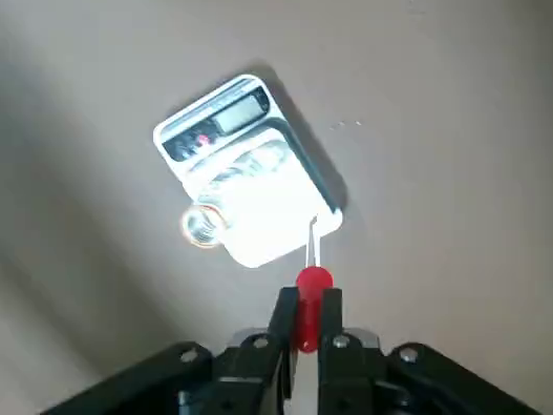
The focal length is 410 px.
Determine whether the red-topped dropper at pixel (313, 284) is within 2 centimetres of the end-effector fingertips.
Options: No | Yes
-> Yes
